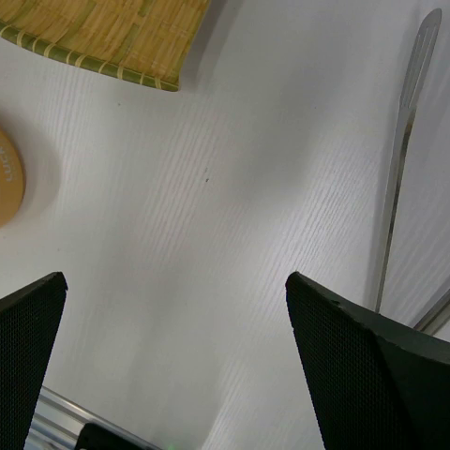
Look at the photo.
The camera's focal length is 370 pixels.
quick check: the point near (x=0, y=174) left or right of the tool tip -> Left
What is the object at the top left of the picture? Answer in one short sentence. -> It is part of a woven, bamboo-like mat or tray with a green edge.
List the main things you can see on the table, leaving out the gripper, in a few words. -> Woven mat or tray, orange-yellow round object, thin metal utensil
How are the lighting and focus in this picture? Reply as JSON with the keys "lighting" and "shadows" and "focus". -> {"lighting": "somewhat dim", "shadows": "soft", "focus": "mostly clear"}
